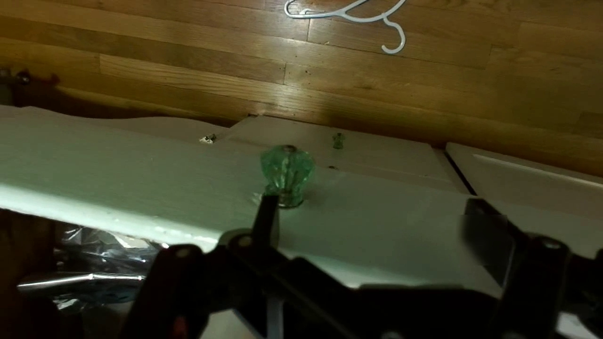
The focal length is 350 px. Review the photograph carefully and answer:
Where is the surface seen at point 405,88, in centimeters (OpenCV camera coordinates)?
(23.8, -19.3, 81.3)

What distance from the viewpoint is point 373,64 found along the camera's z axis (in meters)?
0.81

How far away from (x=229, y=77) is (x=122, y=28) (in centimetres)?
31.0

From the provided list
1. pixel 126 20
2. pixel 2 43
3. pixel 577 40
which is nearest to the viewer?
pixel 577 40

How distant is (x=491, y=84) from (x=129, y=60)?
905 mm

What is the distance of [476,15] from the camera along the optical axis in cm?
73.6

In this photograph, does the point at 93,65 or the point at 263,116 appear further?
the point at 93,65

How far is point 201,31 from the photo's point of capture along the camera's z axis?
2.821 ft

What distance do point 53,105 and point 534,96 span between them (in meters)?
1.27

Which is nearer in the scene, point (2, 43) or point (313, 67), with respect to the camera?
point (313, 67)

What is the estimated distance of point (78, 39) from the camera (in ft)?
3.05

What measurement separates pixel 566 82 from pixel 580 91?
3.7 cm

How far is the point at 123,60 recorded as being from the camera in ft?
3.04

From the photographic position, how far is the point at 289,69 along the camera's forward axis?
2.788 ft

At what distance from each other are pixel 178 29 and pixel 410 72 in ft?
1.91

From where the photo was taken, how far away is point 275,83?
0.87 meters

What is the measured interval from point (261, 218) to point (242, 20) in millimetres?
803

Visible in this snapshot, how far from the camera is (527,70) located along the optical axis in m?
0.76

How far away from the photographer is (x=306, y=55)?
2.720ft

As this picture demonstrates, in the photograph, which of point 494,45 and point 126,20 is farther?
point 126,20

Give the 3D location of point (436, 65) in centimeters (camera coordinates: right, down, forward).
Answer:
(30.1, -23.9, 78.4)

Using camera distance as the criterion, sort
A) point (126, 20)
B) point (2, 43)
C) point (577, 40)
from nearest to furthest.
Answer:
point (577, 40) → point (126, 20) → point (2, 43)

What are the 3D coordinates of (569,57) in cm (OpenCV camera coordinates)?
(56.6, -24.2, 73.7)
